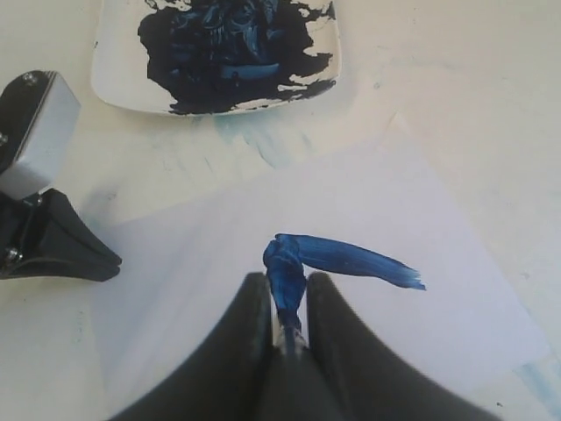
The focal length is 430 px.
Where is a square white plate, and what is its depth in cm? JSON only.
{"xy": [186, 57], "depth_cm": 43.7}
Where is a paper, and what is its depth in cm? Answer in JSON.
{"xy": [374, 196], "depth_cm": 36.5}
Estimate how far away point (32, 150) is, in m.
0.20
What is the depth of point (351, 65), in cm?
43.6
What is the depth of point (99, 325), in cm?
31.6
